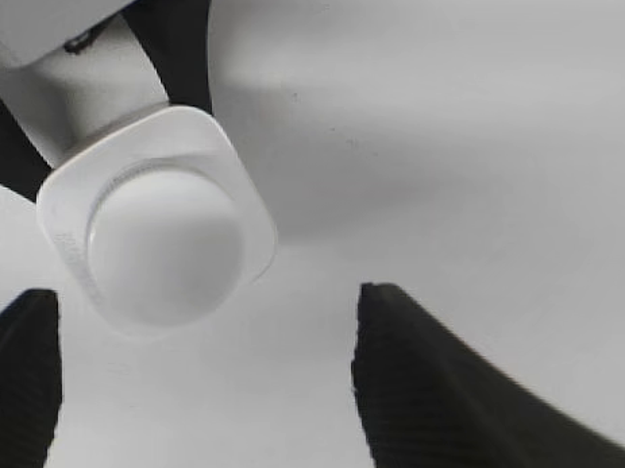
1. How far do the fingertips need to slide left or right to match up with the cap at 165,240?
Close to 1.1 centimeters to the left.
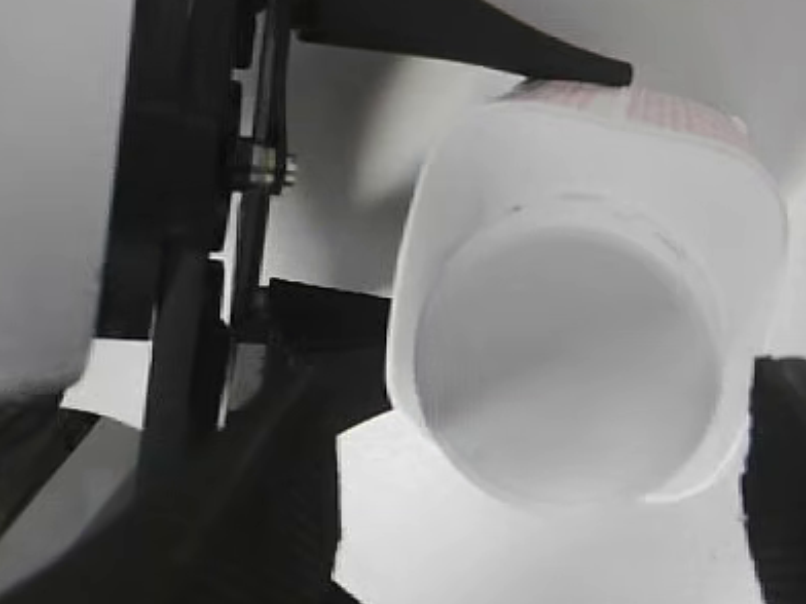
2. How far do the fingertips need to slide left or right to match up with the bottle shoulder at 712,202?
Close to 2.5 centimeters to the right.
